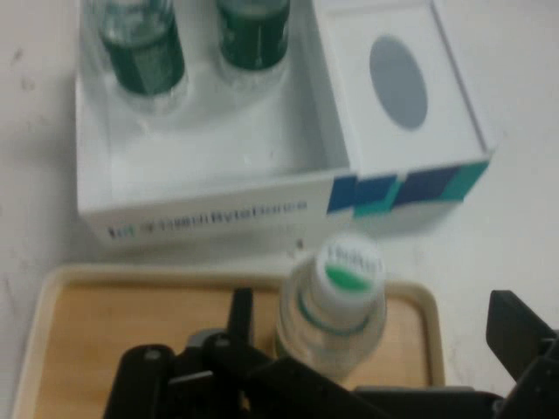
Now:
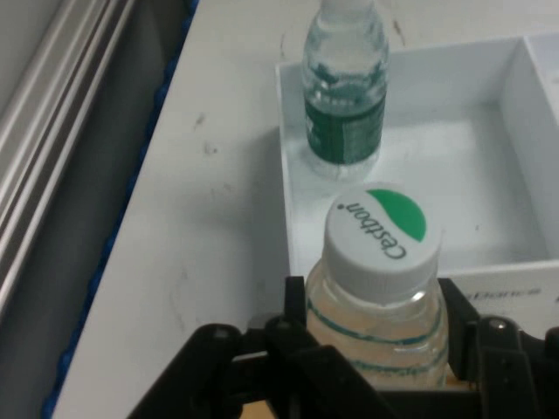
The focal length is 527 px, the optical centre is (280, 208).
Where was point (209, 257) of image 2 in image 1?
[24, 188]
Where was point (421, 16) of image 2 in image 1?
out of view
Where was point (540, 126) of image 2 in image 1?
[318, 59]
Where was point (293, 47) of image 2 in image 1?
out of view
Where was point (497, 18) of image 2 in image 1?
out of view
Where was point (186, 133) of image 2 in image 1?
[3, 70]
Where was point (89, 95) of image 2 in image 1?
out of view
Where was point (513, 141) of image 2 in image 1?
[308, 74]
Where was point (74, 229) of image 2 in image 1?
out of view
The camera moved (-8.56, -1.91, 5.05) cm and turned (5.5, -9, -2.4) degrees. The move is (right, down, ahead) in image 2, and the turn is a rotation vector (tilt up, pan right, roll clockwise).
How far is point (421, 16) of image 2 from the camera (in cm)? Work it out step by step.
In image 1: out of view, so can't triangulate
Estimated depth ≈ 54.1 cm
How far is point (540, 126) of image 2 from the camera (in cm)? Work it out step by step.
In image 1: (318, 59)
Lens distortion: small
Without the rotation = (318, 59) rotated by (-5.5, 9, 2.4) degrees = (406, 113)
Parallax in x = 406 − 540 = -134 px
Pixels from centre = 406 − 280 = 126 px
Depth = (focal length × move right − pixels from centre × move ahead) / parallax = (527 × (-8.56) − 126 × 5.05) / (-134) = (-4511.12 − 636.3) / (-134) = -5147.42 / (-134) = 38.4 cm
